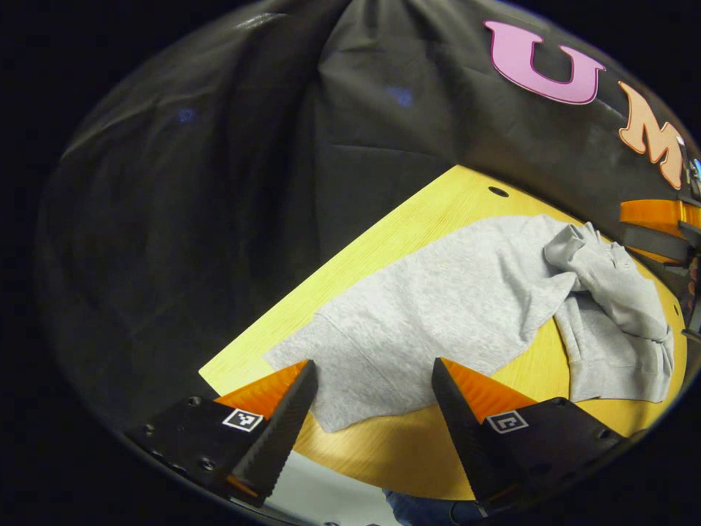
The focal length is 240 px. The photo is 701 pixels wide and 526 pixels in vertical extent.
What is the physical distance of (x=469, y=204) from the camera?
0.39m

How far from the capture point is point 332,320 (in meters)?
0.18

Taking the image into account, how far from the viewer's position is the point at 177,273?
330 mm

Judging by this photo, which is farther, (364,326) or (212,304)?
(212,304)

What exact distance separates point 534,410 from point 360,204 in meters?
0.67

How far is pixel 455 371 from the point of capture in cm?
11.6

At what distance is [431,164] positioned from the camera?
0.56 metres

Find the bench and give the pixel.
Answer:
[412, 452]

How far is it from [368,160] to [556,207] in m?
0.55

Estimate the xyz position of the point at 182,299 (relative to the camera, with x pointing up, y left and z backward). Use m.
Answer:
(-0.073, 0.321, -0.355)

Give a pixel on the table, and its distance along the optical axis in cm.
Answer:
(421, 218), 33.4 cm

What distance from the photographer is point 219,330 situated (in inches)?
18.57

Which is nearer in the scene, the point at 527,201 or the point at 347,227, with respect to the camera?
the point at 527,201

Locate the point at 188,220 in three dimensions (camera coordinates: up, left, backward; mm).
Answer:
(81, 273, -317)

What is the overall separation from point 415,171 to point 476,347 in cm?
56.1

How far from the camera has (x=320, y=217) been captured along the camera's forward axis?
69.8 cm

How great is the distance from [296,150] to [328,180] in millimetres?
155

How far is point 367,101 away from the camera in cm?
44.7
